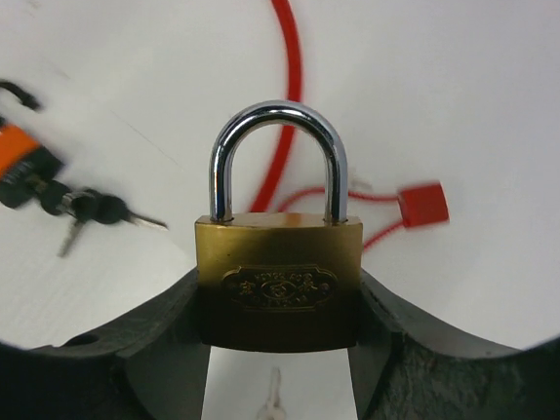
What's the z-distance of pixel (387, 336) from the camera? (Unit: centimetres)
8.1 centimetres
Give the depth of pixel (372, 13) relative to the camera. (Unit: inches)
13.1 inches
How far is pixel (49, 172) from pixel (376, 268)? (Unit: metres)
0.249 metres
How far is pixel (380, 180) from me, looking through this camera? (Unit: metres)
0.312 metres
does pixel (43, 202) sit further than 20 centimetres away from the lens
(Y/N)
Y
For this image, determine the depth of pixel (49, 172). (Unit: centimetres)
26.5 centimetres
